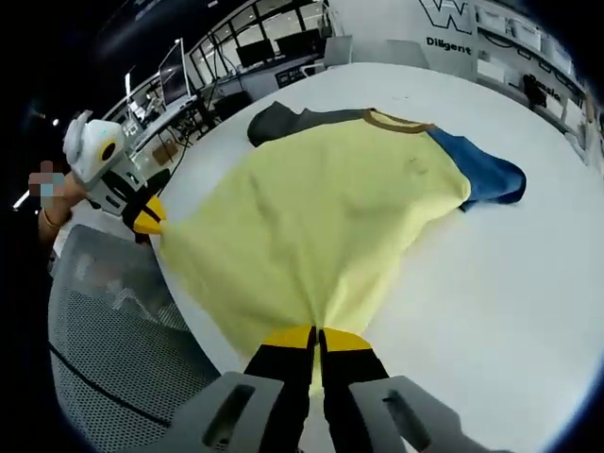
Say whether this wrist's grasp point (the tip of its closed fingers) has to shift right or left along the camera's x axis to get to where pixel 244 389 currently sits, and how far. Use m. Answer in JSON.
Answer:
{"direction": "left", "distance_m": 0.035}

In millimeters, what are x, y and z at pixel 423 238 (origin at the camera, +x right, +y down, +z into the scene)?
(102, 2, 165)

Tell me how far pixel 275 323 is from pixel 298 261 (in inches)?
2.18

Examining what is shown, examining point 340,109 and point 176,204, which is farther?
point 340,109

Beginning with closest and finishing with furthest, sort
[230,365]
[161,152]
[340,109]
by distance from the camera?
[230,365], [340,109], [161,152]

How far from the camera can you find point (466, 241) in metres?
0.151

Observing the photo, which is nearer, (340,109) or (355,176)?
(355,176)

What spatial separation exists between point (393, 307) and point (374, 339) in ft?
0.096

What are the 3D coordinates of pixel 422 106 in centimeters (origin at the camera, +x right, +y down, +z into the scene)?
(23.8, -28.4, 31.9)

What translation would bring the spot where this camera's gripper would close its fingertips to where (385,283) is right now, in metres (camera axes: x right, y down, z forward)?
(0.044, -0.018, 0.016)

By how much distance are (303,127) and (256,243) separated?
0.814 ft

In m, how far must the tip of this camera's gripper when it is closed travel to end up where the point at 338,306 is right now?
0.010

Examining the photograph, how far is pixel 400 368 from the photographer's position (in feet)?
0.367

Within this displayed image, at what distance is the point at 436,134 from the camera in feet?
0.775

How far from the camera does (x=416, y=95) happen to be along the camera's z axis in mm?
359

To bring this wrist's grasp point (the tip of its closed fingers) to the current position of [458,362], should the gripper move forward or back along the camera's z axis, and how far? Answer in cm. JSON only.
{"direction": "back", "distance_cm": 2.9}

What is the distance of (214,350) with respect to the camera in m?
0.148

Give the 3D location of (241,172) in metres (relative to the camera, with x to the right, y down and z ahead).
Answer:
(-0.113, -0.100, 0.286)

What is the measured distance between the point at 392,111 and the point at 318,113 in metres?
0.149

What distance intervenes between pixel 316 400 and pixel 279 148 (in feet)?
1.085

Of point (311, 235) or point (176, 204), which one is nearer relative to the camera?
point (311, 235)

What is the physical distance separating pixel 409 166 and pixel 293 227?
159mm

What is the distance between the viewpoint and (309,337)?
9.2 cm

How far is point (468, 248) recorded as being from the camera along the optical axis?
0.482ft

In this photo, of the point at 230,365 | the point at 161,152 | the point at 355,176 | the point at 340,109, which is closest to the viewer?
the point at 230,365

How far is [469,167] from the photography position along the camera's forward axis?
0.582 ft

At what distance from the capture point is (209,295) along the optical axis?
17.5 centimetres
